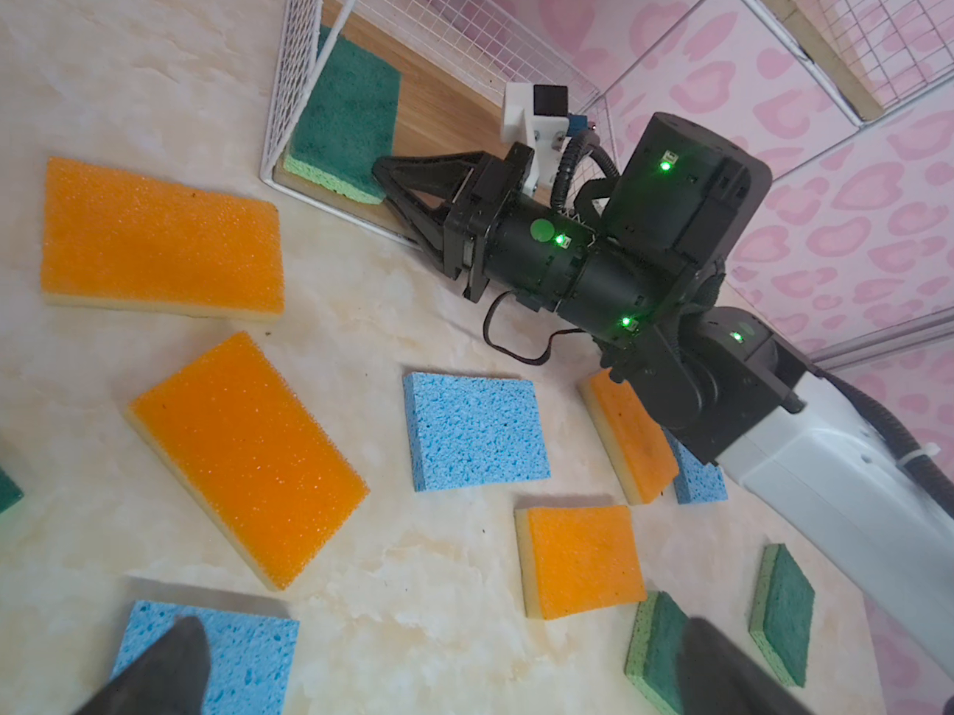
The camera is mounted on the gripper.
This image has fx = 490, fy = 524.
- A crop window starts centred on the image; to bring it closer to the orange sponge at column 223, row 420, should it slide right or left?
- Left.
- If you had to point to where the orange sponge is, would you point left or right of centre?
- Left.
